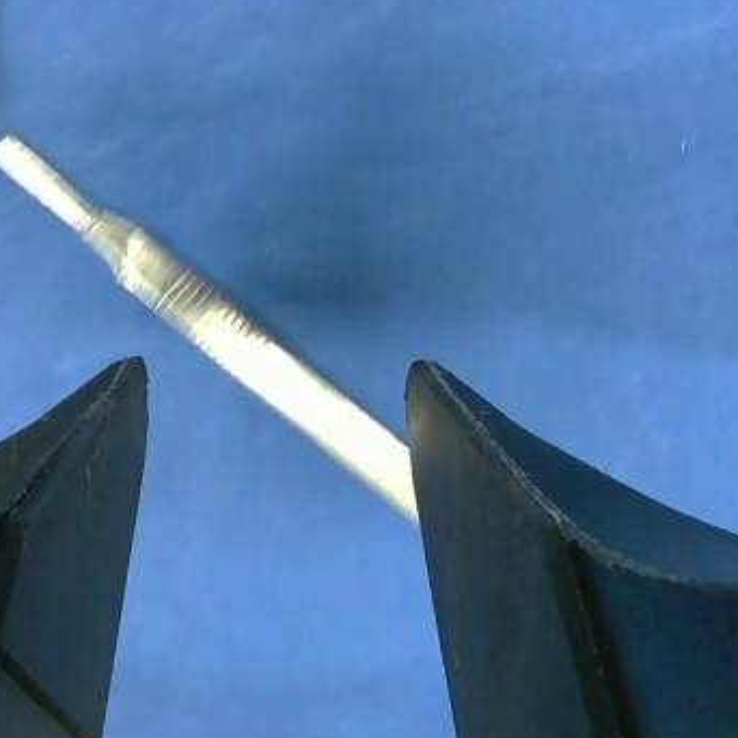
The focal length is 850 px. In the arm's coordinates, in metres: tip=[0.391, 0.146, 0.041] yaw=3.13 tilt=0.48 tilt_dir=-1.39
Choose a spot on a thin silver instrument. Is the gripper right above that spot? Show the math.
Thin silver instrument: pixel (143, 264)
Going straight down, the gripper lands at: (286, 326)
Gap right in the image ≈ -0.028 m
Gap up in the image ≈ 0.013 m
Image right, in the arm's axes = (cos(yaw), sin(yaw)) = (cos(3.13), sin(3.13)) = (-1.000, 0.012)
Image up, in the arm's axes = (-sin(yaw), cos(yaw)) = (-0.012, -1.000)
Move = gap right * image right + gap up * image up = -0.028 * (-1.000, 0.012) + 0.013 * (-0.012, -1.000) = (0.028, -0.013) m
Target = tip + move = (0.391, 0.146) + (0.028, -0.013) = (0.419, 0.133) m
Distance to move = sqrt(0.028^2 + (-0.013)^2) = 0.031 m
Lined up (within 0.02 m)? 0.031 >= 0.02, so no
